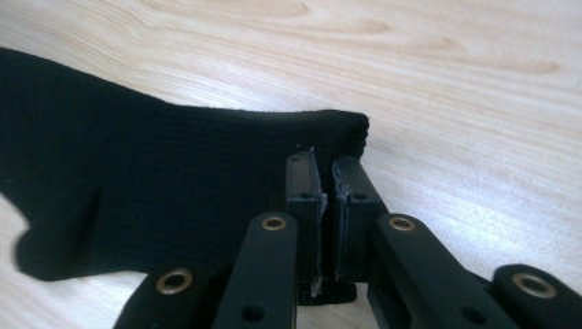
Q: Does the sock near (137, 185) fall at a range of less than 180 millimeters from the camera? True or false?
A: True.
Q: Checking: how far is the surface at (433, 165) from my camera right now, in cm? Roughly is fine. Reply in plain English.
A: The depth of the surface at (433, 165) is 13 centimeters.
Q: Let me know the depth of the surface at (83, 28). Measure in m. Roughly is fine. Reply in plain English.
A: Measured from the camera, the surface at (83, 28) is 0.20 meters away.
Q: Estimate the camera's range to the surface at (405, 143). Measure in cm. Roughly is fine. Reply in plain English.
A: The distance from the camera to the surface at (405, 143) is 14 centimeters.
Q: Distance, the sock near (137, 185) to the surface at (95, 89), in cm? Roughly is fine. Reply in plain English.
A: The sock near (137, 185) and the surface at (95, 89) sit about 8 centimeters from each other.
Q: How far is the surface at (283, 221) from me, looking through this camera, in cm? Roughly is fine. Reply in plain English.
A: From the viewpoint of this photo, the surface at (283, 221) is 7 centimeters away.
